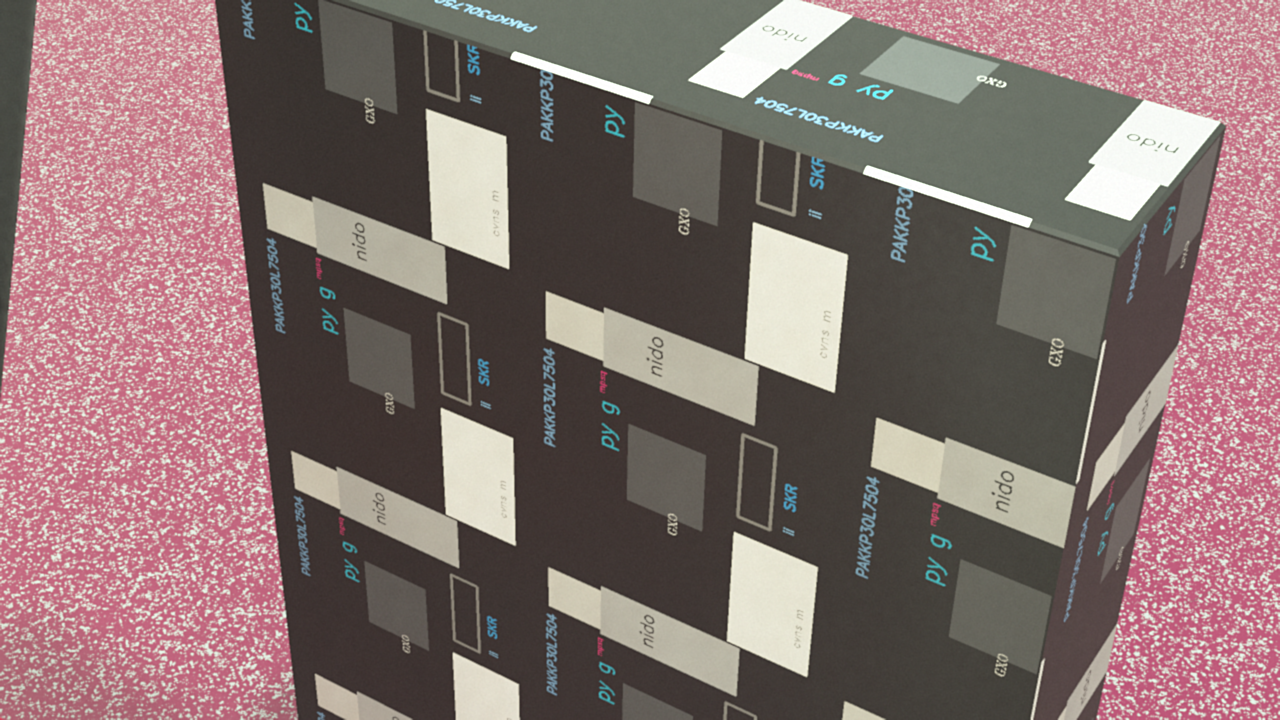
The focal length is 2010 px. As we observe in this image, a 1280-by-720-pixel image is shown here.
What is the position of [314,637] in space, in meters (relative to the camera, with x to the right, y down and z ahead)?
(-0.087, 0.075, 0.539)

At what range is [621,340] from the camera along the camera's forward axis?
16.46 inches

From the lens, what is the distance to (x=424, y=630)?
1.672 feet

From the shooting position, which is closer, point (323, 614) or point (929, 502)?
point (929, 502)

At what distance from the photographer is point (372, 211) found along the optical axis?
1.445 feet

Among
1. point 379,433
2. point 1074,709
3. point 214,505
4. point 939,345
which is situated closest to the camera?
point 939,345

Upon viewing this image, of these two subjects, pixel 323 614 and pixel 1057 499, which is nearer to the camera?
pixel 1057 499

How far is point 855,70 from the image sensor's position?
393mm

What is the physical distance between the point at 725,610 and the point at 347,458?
0.107 m

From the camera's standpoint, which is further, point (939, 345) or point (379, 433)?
point (379, 433)

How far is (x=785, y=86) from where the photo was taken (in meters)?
0.387

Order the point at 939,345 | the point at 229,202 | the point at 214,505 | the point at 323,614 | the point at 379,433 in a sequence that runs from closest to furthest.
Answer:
the point at 939,345
the point at 379,433
the point at 323,614
the point at 214,505
the point at 229,202

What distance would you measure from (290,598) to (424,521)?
69 mm

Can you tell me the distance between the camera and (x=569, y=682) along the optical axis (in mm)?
487

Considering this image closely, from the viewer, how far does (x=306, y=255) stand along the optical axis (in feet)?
1.511

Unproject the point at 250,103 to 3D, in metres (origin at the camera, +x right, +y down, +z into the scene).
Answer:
(-0.086, -0.057, 0.445)

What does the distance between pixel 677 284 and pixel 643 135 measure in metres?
0.033

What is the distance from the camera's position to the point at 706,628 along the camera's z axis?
449 mm

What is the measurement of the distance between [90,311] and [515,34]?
448mm

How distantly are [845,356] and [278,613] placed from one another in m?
0.331

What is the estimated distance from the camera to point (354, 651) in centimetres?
53.2

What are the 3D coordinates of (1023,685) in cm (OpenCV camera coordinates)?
(7.7, 6.6, 40.5)

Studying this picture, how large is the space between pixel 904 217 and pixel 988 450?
0.162 feet
